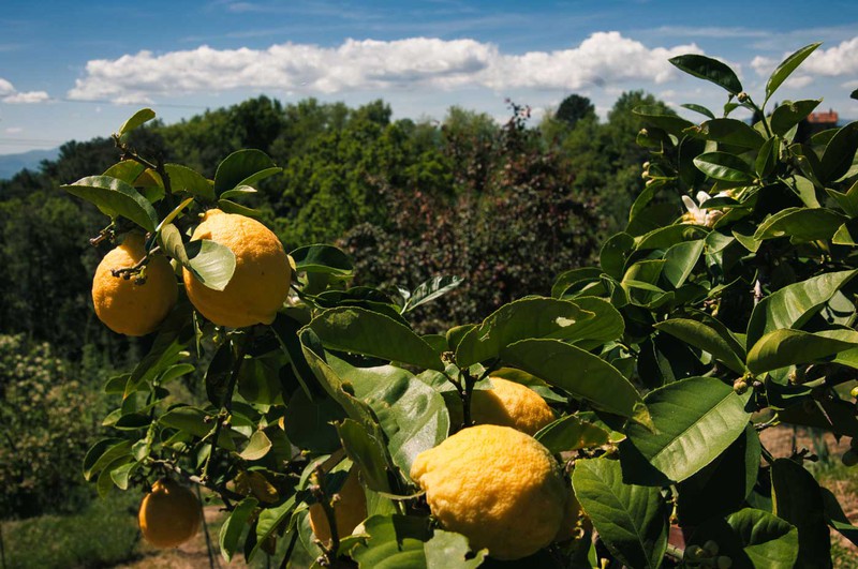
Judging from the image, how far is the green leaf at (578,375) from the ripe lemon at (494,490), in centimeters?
9.3 centimeters
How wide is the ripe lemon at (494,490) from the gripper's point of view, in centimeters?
7.1 centimeters
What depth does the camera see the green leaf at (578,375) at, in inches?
24.3 inches
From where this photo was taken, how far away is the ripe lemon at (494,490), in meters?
0.578 meters
